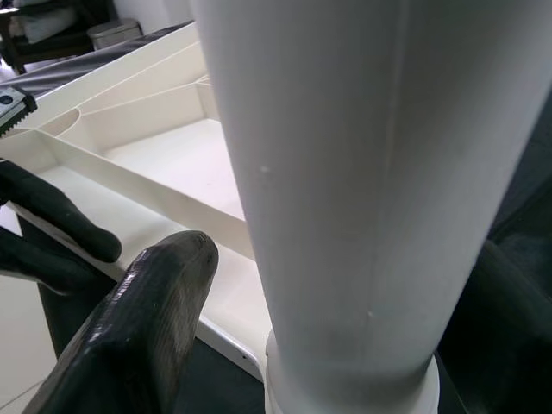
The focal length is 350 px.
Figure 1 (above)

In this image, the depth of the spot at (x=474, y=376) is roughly 6.3 cm.
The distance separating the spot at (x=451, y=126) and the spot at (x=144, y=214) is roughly 21.6 cm.
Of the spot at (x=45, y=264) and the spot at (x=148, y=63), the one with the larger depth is the spot at (x=148, y=63).
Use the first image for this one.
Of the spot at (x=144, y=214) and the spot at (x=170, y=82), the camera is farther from the spot at (x=170, y=82).
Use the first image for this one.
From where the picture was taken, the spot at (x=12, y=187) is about 17.1 cm away.
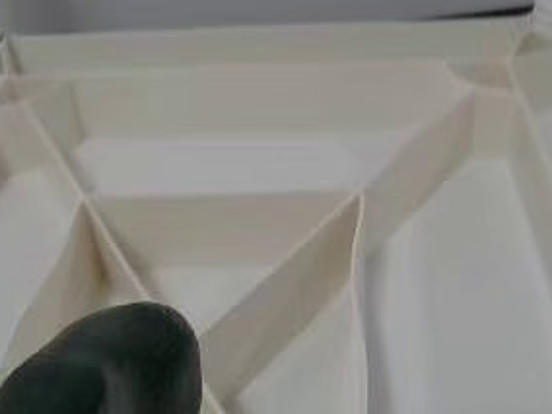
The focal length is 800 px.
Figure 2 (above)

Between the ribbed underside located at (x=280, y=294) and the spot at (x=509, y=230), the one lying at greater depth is the spot at (x=509, y=230).
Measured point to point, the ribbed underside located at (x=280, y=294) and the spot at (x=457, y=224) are 8.4 cm apart.
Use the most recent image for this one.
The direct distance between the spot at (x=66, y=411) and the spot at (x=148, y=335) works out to 2.3 cm.
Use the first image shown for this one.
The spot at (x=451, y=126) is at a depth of 4.0 cm.
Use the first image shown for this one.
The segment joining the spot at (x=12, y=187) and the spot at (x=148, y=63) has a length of 23.8 cm.
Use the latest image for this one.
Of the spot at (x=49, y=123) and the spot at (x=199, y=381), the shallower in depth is the spot at (x=199, y=381).
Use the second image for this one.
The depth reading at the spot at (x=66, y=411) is 6.9 cm.
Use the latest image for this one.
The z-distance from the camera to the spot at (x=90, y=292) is 27.3 cm.
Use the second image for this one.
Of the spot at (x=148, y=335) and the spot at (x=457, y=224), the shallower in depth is the spot at (x=148, y=335).
